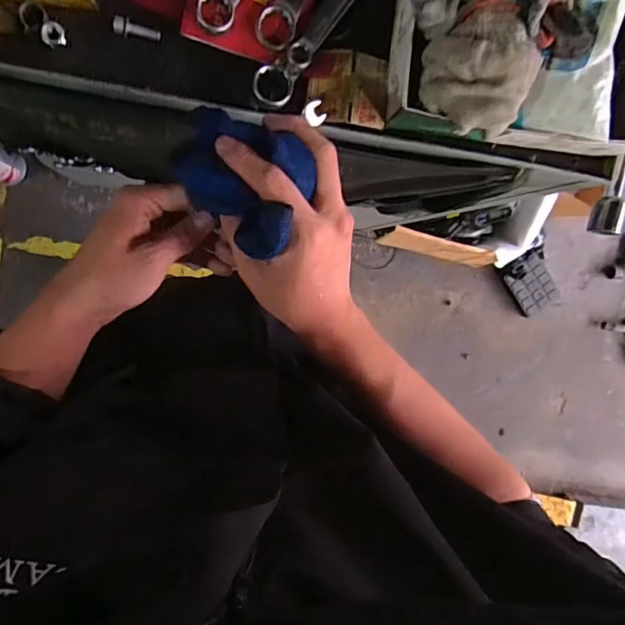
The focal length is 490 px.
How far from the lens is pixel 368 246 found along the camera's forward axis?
1490 mm

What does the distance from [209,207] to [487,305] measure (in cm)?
137.0

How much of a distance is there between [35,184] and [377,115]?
44.76 inches

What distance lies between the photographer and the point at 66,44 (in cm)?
39.6

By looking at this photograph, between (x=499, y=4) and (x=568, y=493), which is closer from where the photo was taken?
(x=499, y=4)

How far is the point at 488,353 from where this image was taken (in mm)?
1591

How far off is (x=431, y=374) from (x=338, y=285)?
1272mm

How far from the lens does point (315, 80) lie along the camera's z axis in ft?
1.44

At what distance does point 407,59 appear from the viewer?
410 millimetres

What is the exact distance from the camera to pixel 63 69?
1.359 feet

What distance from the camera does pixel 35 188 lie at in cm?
126.3

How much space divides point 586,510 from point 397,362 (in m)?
1.56

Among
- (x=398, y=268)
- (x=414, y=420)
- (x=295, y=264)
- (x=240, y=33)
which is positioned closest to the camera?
(x=295, y=264)

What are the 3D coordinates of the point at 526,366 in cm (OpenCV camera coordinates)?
(67.3, 18.0, 160.9)

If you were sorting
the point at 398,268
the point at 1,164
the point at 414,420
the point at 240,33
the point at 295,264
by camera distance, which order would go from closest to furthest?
the point at 295,264 < the point at 414,420 < the point at 240,33 < the point at 1,164 < the point at 398,268

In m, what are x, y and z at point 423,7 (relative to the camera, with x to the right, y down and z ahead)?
(0.081, -0.226, 0.395)

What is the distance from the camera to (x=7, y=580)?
7.16 inches

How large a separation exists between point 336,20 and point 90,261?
0.29 meters

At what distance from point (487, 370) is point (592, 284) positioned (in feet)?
1.39

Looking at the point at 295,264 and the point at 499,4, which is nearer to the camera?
the point at 295,264

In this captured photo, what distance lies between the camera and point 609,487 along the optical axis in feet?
5.58

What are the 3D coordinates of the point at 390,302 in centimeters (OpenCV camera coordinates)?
(23.1, -2.3, 151.5)

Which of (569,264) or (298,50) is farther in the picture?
(569,264)
